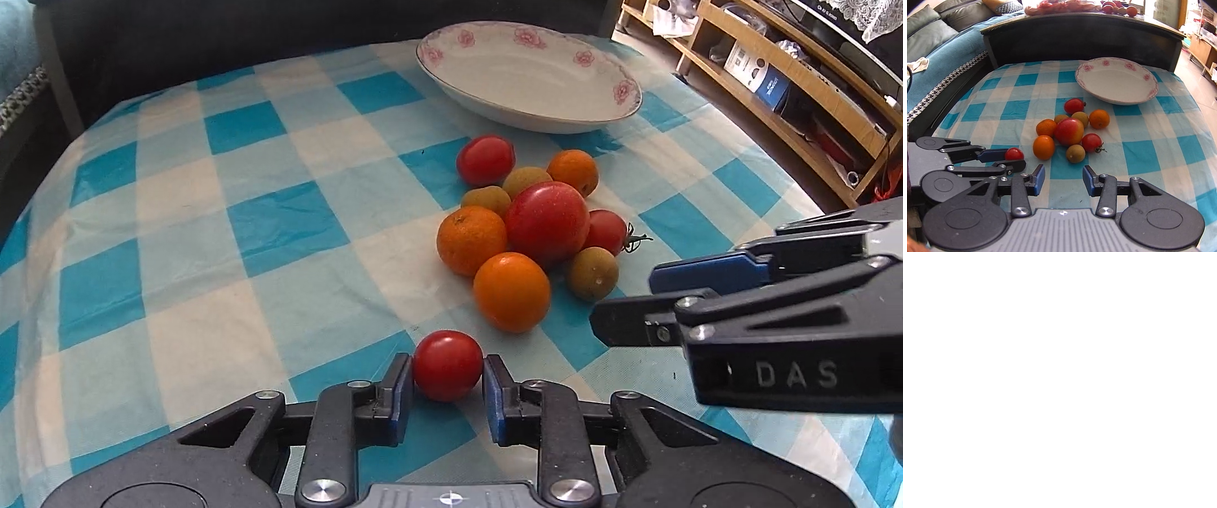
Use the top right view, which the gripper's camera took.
**Tell me the width of the big red apple at (1069, 131) in the real world.**
3.9 centimeters

**Depth of the big red apple at (1069, 131) from the viewer?**
19.2 centimeters

